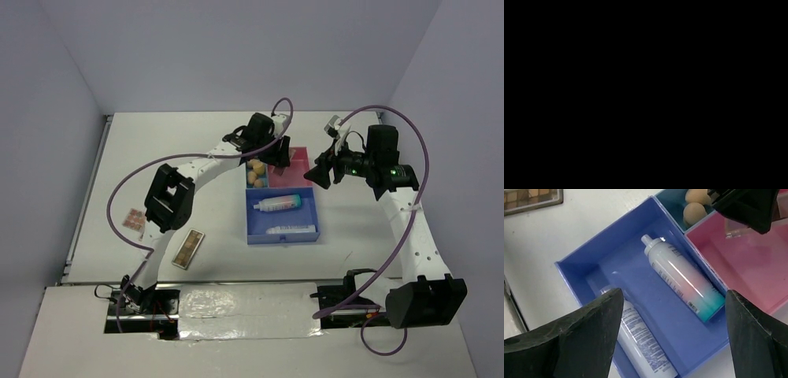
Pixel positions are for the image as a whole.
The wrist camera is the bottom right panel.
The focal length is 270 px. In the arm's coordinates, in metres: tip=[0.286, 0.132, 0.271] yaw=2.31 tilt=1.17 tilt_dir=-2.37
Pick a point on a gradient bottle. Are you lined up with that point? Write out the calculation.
Gradient bottle: pixel (680, 277)
Spot straight below the gripper: (694, 325)
Error right in the picture: about -0.017 m
Error up in the picture: about 0.062 m
Picture right, in the arm's axes = (cos(yaw), sin(yaw)) = (cos(2.31), sin(2.31)) = (-0.674, 0.739)
Picture up, in the arm's axes = (-sin(yaw), cos(yaw)) = (-0.739, -0.674)
Move = error right * picture right + error up * picture up = -0.017 * (-0.674, 0.739) + 0.062 * (-0.739, -0.674) = (-0.034, -0.054) m
Goal = tip + move = (0.286, 0.132) + (-0.034, -0.054) = (0.252, 0.078) m
Distance to move = sqrt((-0.034)^2 + (-0.054)^2) = 0.064 m
Lined up (within 0.02 m)? 0.064 >= 0.02, so no
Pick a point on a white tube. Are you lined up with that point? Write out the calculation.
White tube: pixel (644, 348)
Spot straight below the gripper: (694, 325)
Error right in the picture: about -0.064 m
Error up in the picture: about -0.032 m
Picture right, in the arm's axes = (cos(yaw), sin(yaw)) = (cos(2.31), sin(2.31)) = (-0.674, 0.739)
Picture up, in the arm's axes = (-sin(yaw), cos(yaw)) = (-0.739, -0.674)
Move = error right * picture right + error up * picture up = -0.064 * (-0.674, 0.739) + (-0.032) * (-0.739, -0.674) = (0.067, -0.026) m
Goal = tip + move = (0.286, 0.132) + (0.067, -0.026) = (0.353, 0.106) m
Distance to move = sqrt(0.067^2 + (-0.026)^2) = 0.072 m
Lined up (within 0.02 m)? 0.072 >= 0.02, so no
